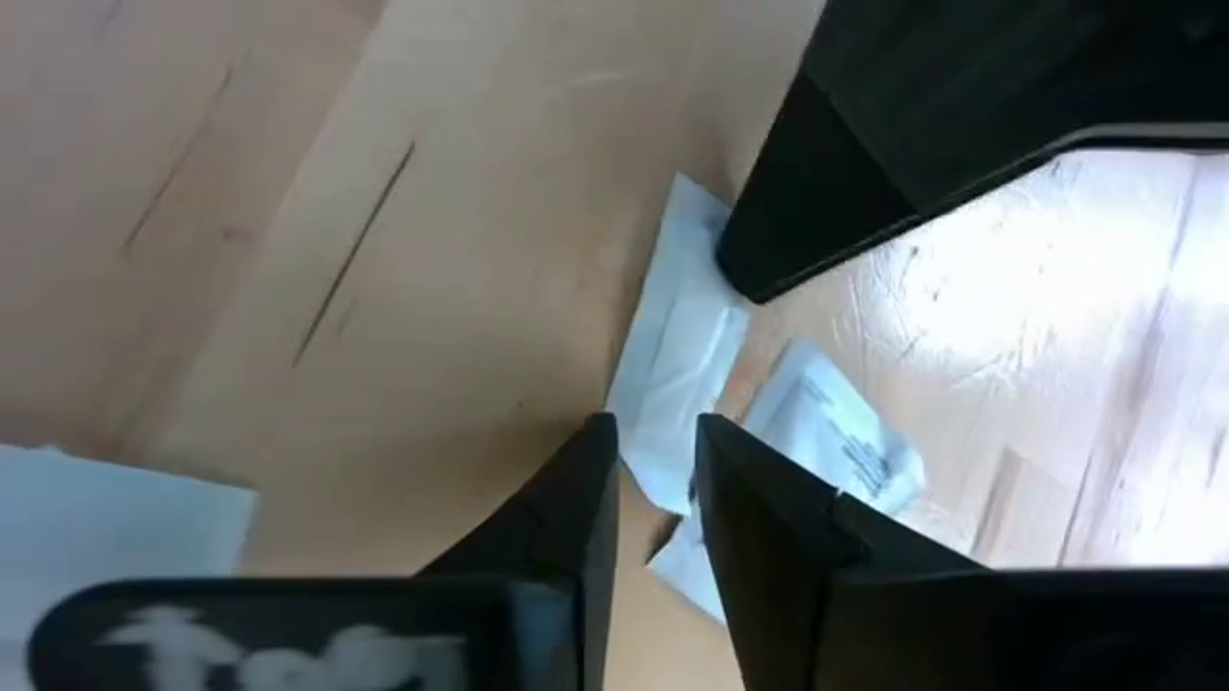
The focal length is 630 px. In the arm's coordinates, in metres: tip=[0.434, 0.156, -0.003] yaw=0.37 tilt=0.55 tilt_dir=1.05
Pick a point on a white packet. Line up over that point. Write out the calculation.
White packet: pixel (688, 325)
Spot straight below the gripper: (659, 443)
Error right in the image ≈ 0.005 m
Error up in the image ≈ 0.021 m
Image right, in the arm's axes = (cos(yaw), sin(yaw)) = (cos(0.37), sin(0.37)) = (0.932, 0.362)
Image up, in the arm's axes = (-sin(yaw), cos(yaw)) = (-0.362, 0.932)
Move = error right × image right + error up × image up = 0.005 × (0.932, 0.362) + 0.021 × (-0.362, 0.932) = (-0.003, 0.021) m
Goal = tip + move = (0.434, 0.156) + (-0.003, 0.021) = (0.431, 0.177) m
Length of the move = √((-0.003)² + 0.021²) = 0.021 m
Lined up before the move (within 0.02 m)? 0.021 ≥ 0.02, so no
